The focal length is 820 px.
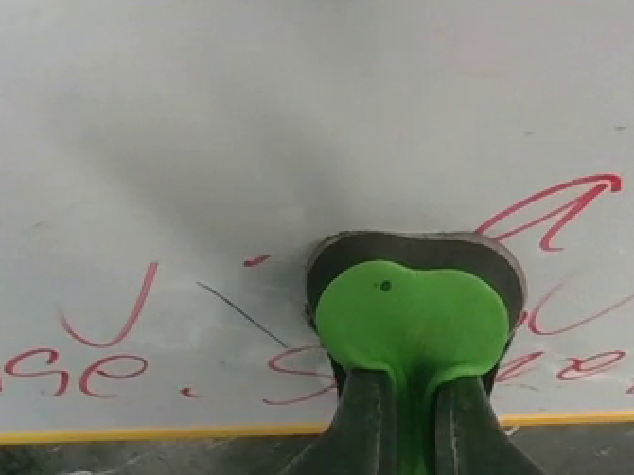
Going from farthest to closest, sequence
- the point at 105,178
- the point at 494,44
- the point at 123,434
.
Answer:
the point at 123,434 → the point at 105,178 → the point at 494,44

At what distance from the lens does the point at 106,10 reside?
98 mm

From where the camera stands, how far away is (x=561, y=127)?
110mm

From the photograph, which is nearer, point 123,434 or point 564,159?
point 564,159

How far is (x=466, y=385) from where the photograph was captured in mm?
122

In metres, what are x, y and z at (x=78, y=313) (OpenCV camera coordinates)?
(-0.041, 0.014, 0.152)

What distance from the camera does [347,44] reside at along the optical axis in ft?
0.331

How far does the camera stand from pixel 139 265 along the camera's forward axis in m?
0.140

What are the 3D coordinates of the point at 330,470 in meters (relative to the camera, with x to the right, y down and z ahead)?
(0.002, 0.026, 0.093)

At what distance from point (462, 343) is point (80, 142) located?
0.203 ft

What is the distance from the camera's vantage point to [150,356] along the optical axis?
0.544 feet

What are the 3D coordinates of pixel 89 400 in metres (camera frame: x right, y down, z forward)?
(-0.048, 0.035, 0.183)

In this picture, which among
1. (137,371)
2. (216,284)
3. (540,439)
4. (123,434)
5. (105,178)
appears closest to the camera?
(105,178)

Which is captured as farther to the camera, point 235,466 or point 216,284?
point 235,466

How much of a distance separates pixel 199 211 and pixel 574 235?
5.9 centimetres

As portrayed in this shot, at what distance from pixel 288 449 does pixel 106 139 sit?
139 millimetres

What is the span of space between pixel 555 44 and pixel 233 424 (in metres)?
0.126

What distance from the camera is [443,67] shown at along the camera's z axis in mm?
103

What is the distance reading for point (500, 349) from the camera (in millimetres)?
124

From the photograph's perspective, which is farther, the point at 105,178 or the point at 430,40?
the point at 105,178

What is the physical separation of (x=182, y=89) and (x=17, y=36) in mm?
19

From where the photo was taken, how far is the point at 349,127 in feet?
0.369
